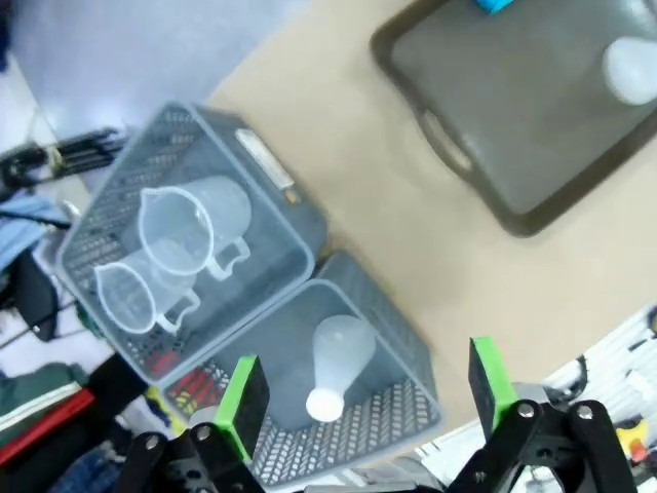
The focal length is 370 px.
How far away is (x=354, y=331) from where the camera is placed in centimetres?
45.9

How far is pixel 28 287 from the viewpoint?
1335 millimetres

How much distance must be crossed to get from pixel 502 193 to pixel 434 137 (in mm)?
110

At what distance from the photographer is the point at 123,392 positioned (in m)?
1.278

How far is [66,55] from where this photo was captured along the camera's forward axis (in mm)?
1383

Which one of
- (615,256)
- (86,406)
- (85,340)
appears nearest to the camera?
(615,256)

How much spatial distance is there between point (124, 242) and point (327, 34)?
42.1 centimetres

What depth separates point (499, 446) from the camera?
7.6 cm

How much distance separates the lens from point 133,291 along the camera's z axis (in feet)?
1.535

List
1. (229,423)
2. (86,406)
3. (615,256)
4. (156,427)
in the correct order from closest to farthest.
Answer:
(229,423) < (615,256) < (86,406) < (156,427)

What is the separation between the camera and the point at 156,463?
3.23 inches

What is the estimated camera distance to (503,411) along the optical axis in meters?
0.091

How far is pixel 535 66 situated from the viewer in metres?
0.343

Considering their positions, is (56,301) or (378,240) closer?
(378,240)

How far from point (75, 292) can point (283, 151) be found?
33.5cm

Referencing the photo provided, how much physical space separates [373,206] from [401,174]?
5.2 cm

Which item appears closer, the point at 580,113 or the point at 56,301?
the point at 580,113

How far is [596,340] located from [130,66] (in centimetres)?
183.1

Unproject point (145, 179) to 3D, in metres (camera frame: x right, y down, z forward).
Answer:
(-0.237, -0.094, 0.432)

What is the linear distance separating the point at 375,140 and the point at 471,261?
187 millimetres

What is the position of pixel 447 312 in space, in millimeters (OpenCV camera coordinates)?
(151, 78, 463)

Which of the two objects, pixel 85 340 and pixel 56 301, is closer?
pixel 56 301

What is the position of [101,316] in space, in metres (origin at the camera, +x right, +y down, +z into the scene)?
(-0.305, 0.086, 0.426)
